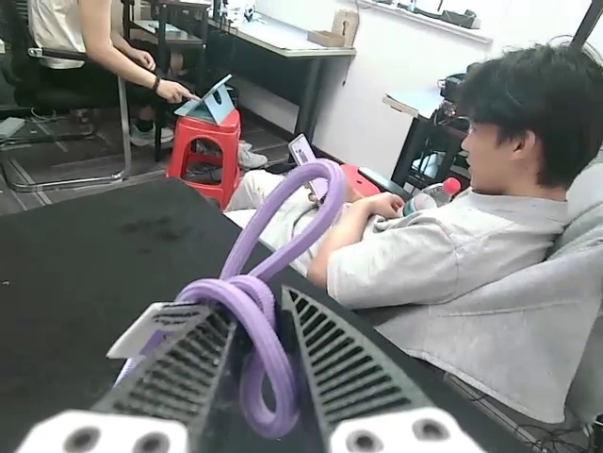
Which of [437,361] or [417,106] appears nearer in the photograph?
[437,361]

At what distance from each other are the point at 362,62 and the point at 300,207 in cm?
181.3

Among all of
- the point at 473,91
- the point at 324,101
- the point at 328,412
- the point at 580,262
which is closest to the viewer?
the point at 328,412

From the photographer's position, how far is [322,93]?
111.77 inches

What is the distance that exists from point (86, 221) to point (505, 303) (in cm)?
64.6

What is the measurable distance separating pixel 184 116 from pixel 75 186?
0.62m

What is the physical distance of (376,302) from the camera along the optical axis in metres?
0.73

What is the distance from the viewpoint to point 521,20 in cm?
193.7

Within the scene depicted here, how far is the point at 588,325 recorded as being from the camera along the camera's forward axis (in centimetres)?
59.9

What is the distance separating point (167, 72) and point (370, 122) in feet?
4.01

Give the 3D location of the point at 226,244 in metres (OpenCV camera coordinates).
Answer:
(-0.113, 0.038, 0.693)

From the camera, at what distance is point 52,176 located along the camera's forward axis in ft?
6.91

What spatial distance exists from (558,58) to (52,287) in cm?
77.1

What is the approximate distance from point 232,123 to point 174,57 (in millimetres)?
670

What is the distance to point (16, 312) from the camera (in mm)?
514

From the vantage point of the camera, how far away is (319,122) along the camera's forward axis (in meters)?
2.93

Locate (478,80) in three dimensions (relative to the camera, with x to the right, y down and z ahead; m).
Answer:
(0.296, -0.229, 0.699)

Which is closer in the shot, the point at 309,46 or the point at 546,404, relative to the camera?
the point at 546,404

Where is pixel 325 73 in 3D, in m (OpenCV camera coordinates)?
(0.191, -0.958, 2.770)

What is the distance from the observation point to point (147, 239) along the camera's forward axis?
2.194ft

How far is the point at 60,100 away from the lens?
6.280 feet

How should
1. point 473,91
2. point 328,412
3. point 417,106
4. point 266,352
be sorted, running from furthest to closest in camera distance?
point 417,106 > point 473,91 > point 266,352 > point 328,412
